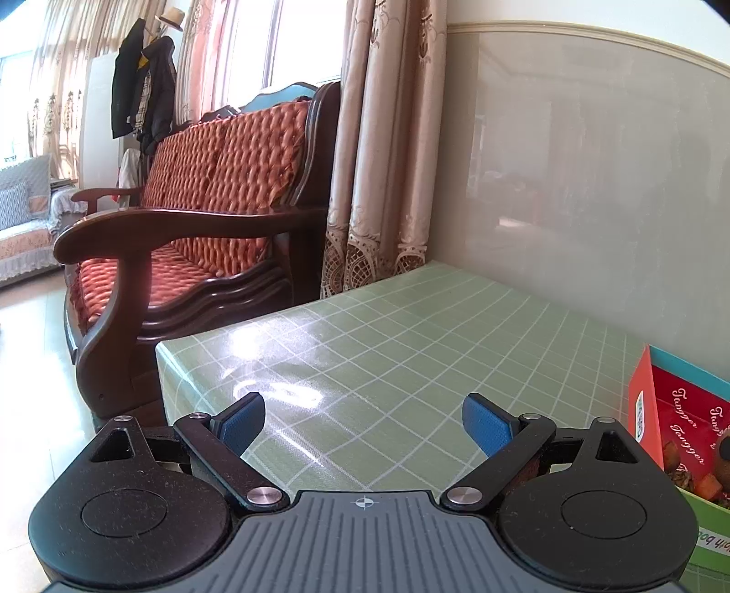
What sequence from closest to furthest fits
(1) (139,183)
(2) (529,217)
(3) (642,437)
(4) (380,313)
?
(3) (642,437) < (4) (380,313) < (2) (529,217) < (1) (139,183)

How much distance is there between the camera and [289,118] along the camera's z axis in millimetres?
738

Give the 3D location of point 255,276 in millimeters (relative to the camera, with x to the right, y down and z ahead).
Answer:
(-244, -88, 740)

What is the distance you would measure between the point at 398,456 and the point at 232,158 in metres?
1.008

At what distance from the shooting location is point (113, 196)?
158.9cm

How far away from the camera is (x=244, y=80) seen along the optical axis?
1231 mm

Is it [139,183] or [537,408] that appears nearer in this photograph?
[537,408]

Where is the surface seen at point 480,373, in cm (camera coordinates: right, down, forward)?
(11.5, 5.8, 31.8)

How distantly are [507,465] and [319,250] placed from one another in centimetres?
71.8

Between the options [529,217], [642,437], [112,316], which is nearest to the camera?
[642,437]

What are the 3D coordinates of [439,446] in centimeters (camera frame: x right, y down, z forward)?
(5.4, 9.4, 22.8)

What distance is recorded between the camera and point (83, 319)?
504 millimetres

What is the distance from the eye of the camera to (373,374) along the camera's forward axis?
0.990 feet

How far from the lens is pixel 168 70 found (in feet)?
4.552

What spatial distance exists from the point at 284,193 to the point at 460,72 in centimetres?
48.3

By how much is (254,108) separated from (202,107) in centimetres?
80.2

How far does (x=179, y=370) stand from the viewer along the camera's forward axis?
0.271 m

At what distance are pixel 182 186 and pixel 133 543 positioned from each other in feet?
4.703

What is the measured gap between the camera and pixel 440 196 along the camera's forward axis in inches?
26.63

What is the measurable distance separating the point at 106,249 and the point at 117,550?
547mm

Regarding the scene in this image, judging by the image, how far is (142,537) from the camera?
0.041 meters

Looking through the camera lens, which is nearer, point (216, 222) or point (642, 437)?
point (642, 437)

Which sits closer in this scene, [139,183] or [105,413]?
[105,413]
